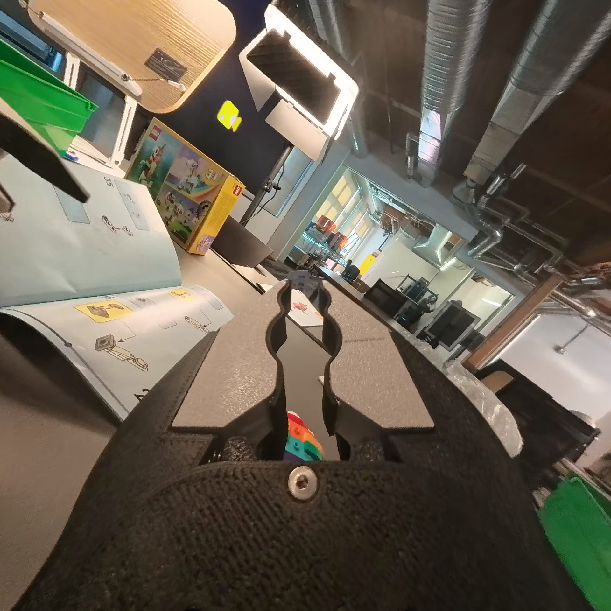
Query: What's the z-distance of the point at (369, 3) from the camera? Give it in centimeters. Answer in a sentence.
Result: It's 264 centimeters away.
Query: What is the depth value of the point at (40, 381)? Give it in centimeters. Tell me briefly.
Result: Estimated at 14 centimeters.
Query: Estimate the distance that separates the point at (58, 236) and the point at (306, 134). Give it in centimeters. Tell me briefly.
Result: roughly 72 centimeters
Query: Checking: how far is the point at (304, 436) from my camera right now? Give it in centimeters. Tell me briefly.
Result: 21 centimeters, roughly.
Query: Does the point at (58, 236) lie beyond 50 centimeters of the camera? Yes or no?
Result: No.
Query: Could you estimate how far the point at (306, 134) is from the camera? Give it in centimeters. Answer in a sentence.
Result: Its depth is about 73 centimeters.
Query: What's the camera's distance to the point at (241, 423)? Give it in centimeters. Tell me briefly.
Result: About 7 centimeters from the camera.
